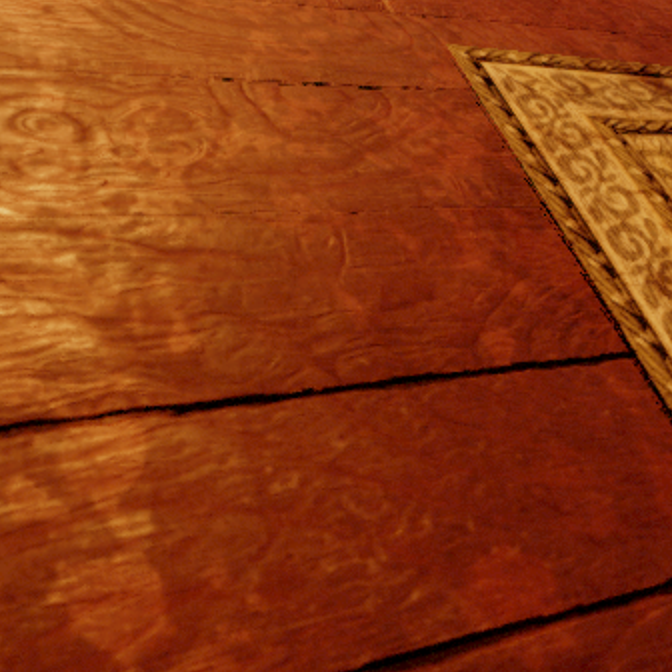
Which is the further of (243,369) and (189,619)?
(243,369)

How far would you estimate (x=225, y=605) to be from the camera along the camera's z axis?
0.49 meters

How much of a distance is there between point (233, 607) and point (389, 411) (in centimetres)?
23

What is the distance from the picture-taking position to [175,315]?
0.63 metres

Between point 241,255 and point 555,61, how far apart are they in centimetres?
74

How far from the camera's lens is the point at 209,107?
82 centimetres

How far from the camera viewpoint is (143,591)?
478 mm

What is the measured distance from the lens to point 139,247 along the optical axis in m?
0.66

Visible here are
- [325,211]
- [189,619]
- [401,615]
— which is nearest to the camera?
[189,619]

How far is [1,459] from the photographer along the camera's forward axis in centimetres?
50

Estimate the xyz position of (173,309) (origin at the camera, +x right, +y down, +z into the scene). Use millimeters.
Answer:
(-164, -28, 629)

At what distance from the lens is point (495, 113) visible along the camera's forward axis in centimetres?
96

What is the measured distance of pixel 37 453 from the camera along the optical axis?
513mm

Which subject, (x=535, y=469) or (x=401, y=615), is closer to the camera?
(x=401, y=615)

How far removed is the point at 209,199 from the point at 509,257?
1.23 ft

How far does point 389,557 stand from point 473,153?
60cm

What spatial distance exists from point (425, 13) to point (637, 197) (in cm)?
50

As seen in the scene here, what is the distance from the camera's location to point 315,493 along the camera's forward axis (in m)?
0.56

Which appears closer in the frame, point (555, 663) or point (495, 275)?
point (555, 663)

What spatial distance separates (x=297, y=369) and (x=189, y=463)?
0.14 m

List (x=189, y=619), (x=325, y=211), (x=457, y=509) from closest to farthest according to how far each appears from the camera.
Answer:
(x=189, y=619)
(x=457, y=509)
(x=325, y=211)

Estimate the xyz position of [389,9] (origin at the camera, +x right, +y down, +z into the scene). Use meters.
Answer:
(0.09, -0.57, 1.10)

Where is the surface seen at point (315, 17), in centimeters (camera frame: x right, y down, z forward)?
(-4, -52, 102)
